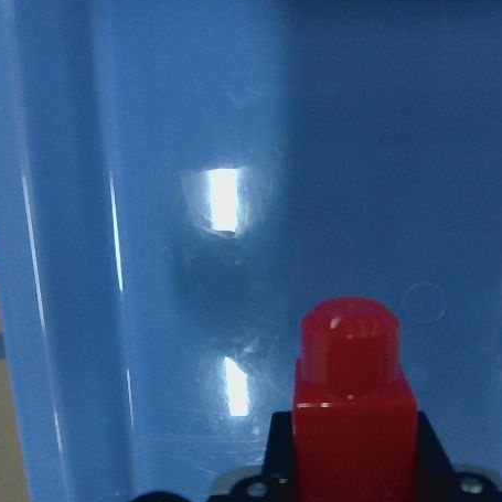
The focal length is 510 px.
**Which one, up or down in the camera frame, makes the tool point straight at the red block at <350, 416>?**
up

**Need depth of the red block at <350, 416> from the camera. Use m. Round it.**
around 0.12 m

